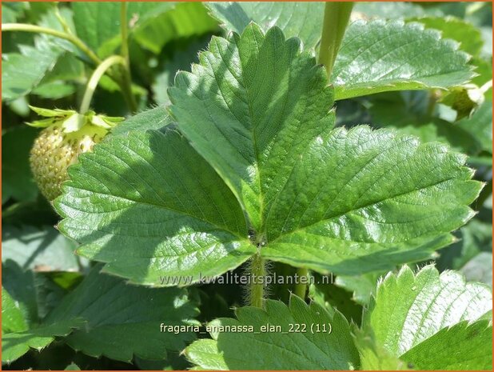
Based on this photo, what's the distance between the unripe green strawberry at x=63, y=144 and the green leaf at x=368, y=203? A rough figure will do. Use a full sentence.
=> As the crow flies, the unripe green strawberry at x=63, y=144 to the green leaf at x=368, y=203 is 103mm.
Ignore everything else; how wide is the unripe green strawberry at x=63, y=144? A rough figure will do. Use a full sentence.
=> The real width of the unripe green strawberry at x=63, y=144 is roughly 28mm.
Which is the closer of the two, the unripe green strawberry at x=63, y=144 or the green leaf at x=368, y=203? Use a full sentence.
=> From the camera's viewpoint, the closer of the unripe green strawberry at x=63, y=144 and the green leaf at x=368, y=203 is the green leaf.
